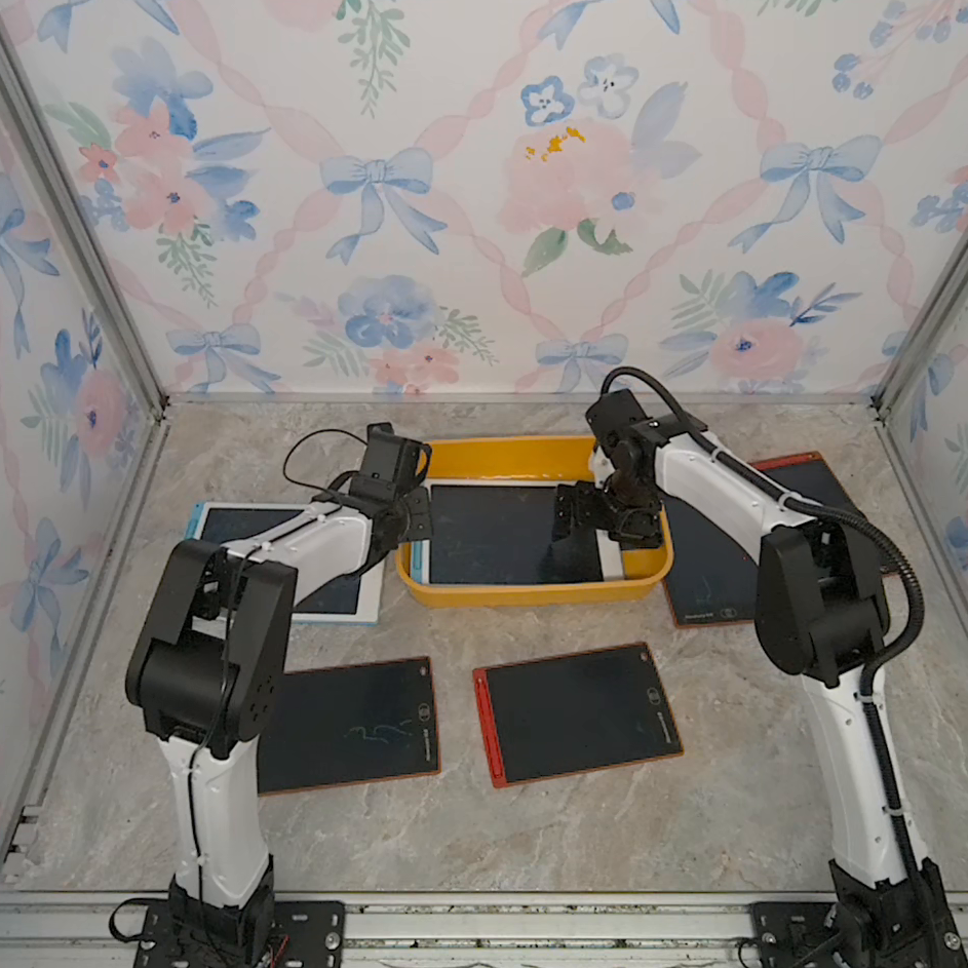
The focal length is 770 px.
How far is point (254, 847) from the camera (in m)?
0.652
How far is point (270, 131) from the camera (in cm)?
93.3
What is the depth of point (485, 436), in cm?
117.9
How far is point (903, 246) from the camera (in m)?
1.057
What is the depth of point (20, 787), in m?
0.900
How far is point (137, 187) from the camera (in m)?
0.983
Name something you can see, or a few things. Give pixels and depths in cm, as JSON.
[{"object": "aluminium mounting rail", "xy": [402, 947], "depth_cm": 76.8}]
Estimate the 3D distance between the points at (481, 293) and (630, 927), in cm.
81.3
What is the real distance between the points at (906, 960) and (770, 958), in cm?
12.0
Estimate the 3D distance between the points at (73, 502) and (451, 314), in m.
0.594
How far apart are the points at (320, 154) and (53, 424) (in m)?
0.487
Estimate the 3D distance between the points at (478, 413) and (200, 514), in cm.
44.3
